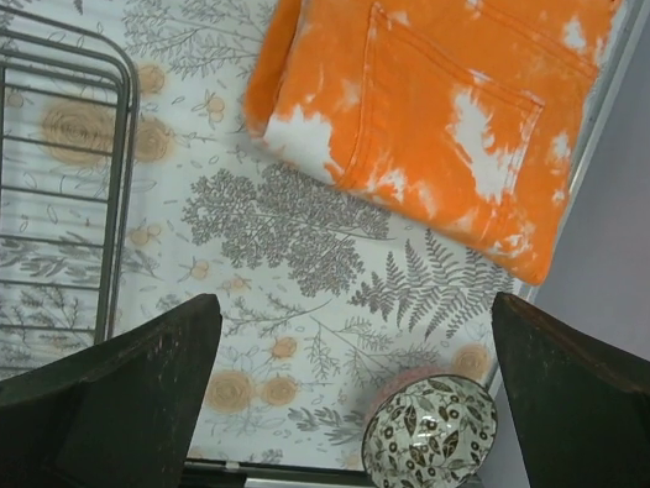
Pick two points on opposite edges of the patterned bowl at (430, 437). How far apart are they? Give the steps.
Physical size ≈ 11.6 cm
Opposite edges: (370, 476), (489, 396)
Apparent size = √((489 − 370)² + (476 − 396)²) = 143 px
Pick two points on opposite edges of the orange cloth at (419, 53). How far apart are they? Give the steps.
Physical size ≈ 23.8 cm
Opposite edges: (277, 5), (585, 110)
Apparent size = √((585 − 277)² + (110 − 5)²) = 325 px
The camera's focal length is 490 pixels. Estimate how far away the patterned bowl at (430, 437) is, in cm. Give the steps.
Distance = focal length × physical size / apparent size = 490 × 11.6 / 143 = 39.7 cm
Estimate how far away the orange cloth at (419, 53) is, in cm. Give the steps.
Distance = focal length × physical size / apparent size = 490 × 23.8 / 325 = 35.9 cm
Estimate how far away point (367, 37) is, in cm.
29.1
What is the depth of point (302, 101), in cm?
26.2
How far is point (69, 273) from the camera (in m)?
0.33
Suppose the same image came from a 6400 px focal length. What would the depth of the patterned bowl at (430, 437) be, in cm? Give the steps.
Distance = focal length × physical size / apparent size = 6400 × 11.6 / 143 = 519.2 cm
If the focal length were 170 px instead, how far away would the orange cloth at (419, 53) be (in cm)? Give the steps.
Distance = focal length × physical size / apparent size = 170 × 23.8 / 325 = 12.4 cm
